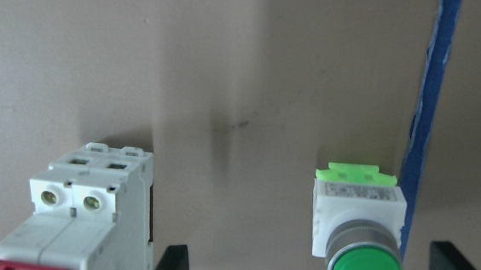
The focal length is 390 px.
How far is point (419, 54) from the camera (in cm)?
17.3
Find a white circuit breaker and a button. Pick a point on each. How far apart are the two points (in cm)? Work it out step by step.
White circuit breaker: pixel (72, 228), depth ~ 15.3 cm
Button: pixel (356, 233), depth ~ 14.4 cm
Difference in the image plane ~ 10.9 cm
Depth difference = 15.3 - 14.4 = 0.9 cm
Straight-line distance = sqrt(difference in the image plane**2 + depth difference**2) = sqrt(10.9**2 + 0.9**2) = 10.9 cm
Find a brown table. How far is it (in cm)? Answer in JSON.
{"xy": [256, 34], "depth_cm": 17.5}
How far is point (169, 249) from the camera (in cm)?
13.8
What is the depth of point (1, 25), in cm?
18.1
